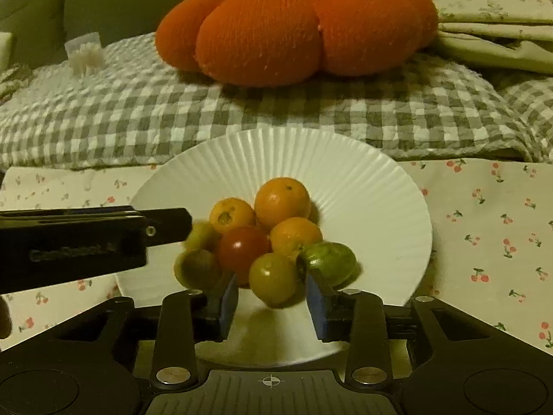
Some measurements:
Find the real distance, not the image one, between the red tomato @ (243, 246) and the white fluted plate @ (362, 183). Measure in inches.
4.2 in

I'm wondering whether the yellow-green fruit is less wide than 2 in. True or false?
true

Who is nearer to the camera, the red tomato or the white fluted plate?
the red tomato

